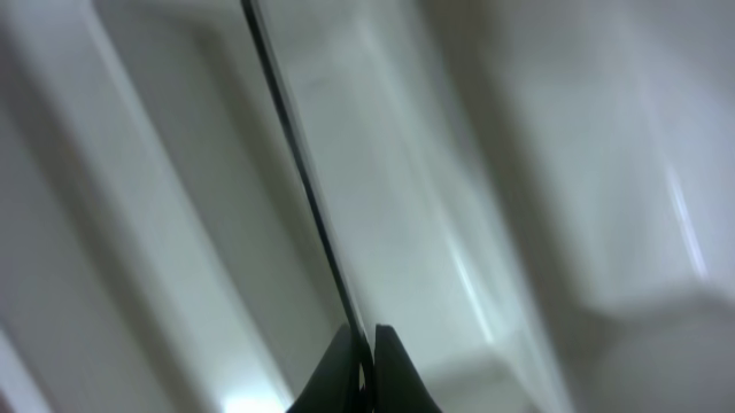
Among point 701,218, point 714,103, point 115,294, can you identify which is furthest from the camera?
point 115,294

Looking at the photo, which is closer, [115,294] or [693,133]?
[693,133]

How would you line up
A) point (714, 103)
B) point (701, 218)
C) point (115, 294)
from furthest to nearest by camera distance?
point (115, 294)
point (701, 218)
point (714, 103)

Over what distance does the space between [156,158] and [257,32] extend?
0.261 feet

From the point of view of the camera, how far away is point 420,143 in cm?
17.5

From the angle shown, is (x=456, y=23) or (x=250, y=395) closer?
(x=456, y=23)

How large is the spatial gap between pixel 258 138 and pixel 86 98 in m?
0.088

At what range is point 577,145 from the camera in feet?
0.562

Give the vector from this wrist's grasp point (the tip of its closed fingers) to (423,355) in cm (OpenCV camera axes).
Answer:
(3.1, 4.4, 10.0)

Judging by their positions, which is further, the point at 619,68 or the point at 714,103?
the point at 619,68

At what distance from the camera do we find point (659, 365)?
18.8 centimetres

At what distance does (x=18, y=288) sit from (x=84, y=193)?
5.2 centimetres

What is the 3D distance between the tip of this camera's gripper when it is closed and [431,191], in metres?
0.098

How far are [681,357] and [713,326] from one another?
2.1 cm

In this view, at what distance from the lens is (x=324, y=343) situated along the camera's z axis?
0.195 metres

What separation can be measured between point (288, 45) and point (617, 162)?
16.2cm

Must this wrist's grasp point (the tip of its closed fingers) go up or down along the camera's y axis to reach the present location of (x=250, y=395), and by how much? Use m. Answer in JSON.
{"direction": "down", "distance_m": 0.070}

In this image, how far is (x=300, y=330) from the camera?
19.3 cm

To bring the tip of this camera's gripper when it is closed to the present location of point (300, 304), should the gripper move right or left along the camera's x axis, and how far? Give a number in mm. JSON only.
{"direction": "left", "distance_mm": 32}

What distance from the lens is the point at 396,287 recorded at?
18.8cm

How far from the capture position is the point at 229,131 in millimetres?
177

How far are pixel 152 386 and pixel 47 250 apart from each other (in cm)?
9.0

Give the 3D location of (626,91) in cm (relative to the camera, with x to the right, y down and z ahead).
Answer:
(11.9, -5.2, 16.8)

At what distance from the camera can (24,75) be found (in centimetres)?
18.0

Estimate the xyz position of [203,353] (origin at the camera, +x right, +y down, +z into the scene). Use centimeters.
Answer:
(-8.7, 8.1, 20.1)

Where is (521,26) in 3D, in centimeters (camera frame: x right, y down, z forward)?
(7.0, -7.9, 16.4)

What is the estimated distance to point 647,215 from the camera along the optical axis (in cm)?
17.6
